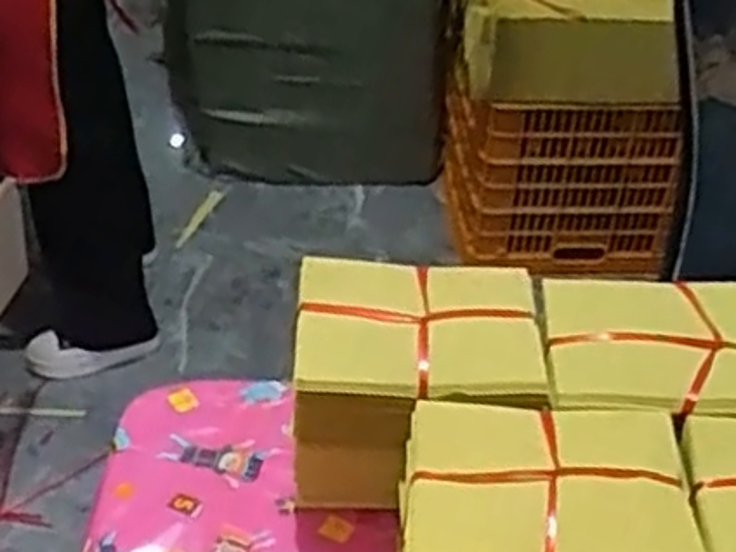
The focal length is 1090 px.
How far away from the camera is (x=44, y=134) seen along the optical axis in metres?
1.770

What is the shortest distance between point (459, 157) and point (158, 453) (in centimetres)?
141.7

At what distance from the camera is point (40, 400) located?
1.894 metres

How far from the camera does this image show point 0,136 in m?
1.775

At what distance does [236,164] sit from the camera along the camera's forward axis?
2.473m

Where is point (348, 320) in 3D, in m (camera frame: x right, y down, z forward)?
(-0.013, 0.030, 0.709)

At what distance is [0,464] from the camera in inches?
68.15

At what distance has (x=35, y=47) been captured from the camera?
1.693 m

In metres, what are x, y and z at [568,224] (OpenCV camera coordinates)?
(0.372, -0.093, 2.013)

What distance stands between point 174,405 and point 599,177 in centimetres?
126.6

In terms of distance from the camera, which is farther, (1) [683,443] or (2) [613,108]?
(2) [613,108]

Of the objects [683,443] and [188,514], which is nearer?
[683,443]

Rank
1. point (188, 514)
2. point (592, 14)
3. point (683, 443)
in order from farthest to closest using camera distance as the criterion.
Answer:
point (592, 14) → point (188, 514) → point (683, 443)

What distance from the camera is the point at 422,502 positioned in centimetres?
62.0

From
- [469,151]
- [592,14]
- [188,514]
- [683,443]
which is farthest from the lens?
[469,151]

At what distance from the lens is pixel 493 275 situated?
0.730m

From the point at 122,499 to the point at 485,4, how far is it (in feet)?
4.380

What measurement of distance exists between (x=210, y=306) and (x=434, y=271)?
4.544 ft

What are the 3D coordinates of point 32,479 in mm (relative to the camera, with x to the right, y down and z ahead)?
(-533, 325, 1723)

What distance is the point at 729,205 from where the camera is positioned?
4.530 ft

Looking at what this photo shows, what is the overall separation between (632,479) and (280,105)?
173.3 cm

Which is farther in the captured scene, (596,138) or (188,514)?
(596,138)

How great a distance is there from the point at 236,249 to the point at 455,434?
1599 millimetres
